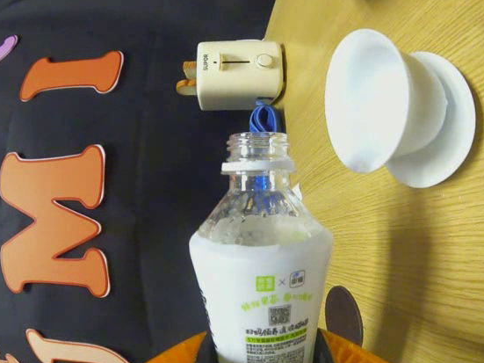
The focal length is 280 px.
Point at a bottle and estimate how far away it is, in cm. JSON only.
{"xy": [259, 246], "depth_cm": 9.1}
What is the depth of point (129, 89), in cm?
55.5
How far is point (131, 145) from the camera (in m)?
0.56
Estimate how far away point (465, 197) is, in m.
0.13
